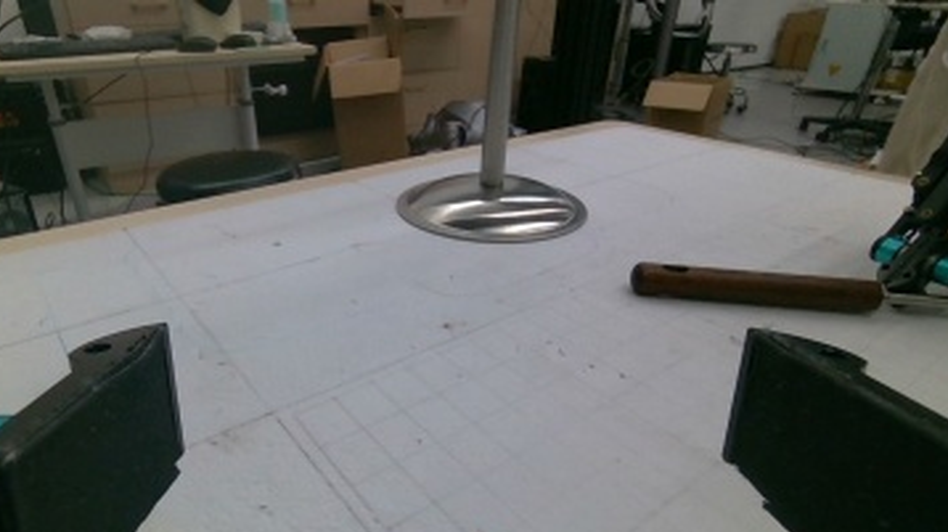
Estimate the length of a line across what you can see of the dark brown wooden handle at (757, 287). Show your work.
Physical size ≈ 13.4 cm
Edge pixels: (631, 277), (882, 298)
Size in pixels = √((882 − 631)² + (298 − 277)²) = 252 px
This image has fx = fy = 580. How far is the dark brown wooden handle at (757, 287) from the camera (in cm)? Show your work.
Distance = focal length × physical size / size in pixels = 580 × 13.4 / 252 = 30.8 cm
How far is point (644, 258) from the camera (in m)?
0.382
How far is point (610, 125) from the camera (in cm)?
76.3
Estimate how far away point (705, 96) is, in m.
2.150
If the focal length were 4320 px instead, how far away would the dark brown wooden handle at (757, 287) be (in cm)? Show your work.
Distance = focal length × physical size / size in pixels = 4320 × 13.4 / 252 = 229.7 cm
